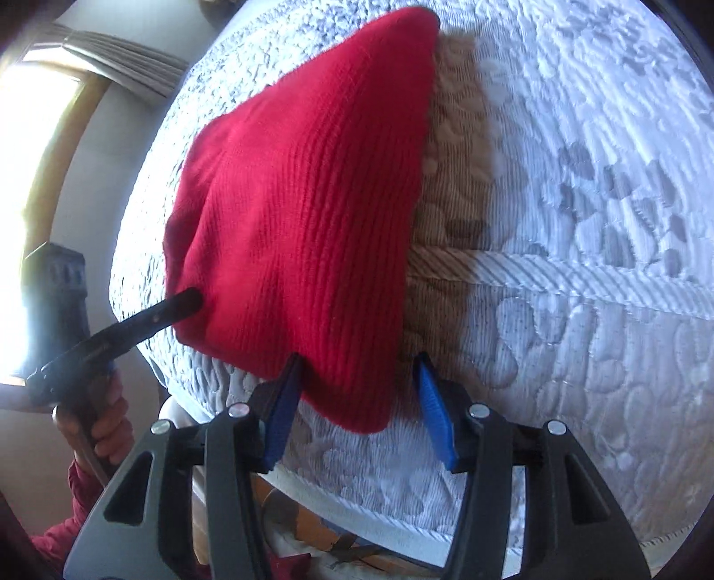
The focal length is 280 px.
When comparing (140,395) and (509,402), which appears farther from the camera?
(140,395)

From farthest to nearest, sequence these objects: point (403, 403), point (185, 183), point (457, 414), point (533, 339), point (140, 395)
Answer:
1. point (140, 395)
2. point (185, 183)
3. point (403, 403)
4. point (533, 339)
5. point (457, 414)

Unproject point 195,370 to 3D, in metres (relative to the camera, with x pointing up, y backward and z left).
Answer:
(-0.074, -0.221, 0.156)

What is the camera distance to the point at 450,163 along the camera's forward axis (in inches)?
5.26

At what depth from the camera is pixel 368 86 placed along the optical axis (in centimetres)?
10.3

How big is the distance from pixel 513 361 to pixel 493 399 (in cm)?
2.0

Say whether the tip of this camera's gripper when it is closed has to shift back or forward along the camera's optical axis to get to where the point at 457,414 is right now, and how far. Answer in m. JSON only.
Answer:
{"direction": "back", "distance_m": 0.053}

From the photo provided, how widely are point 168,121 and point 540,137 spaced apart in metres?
0.77

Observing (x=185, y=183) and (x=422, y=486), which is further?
(x=185, y=183)

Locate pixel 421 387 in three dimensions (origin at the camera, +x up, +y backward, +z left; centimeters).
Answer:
(-3.8, -10.4, -2.6)

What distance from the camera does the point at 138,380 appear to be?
85.7 cm

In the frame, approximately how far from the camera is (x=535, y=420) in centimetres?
9.5

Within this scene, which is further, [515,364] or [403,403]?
[403,403]

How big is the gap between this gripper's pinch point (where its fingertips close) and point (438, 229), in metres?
0.08

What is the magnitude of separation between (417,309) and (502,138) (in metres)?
0.11

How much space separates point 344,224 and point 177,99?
79.9cm

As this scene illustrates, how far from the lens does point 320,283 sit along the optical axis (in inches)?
4.28

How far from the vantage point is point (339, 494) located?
0.482 feet

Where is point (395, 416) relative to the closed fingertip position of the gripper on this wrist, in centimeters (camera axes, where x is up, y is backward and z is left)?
(-2.7, -0.2, -1.8)

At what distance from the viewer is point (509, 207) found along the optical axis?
0.378 ft

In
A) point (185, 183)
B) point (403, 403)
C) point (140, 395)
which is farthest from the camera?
point (140, 395)

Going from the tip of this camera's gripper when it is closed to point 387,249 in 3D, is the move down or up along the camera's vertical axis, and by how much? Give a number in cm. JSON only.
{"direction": "up", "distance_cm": 5.5}

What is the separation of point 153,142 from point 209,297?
2.236 ft

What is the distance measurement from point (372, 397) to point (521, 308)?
77 mm

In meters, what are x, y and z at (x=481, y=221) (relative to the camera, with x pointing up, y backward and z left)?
(0.036, -0.122, -0.061)

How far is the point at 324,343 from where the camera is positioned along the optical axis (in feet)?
0.37

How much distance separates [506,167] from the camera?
0.386 feet
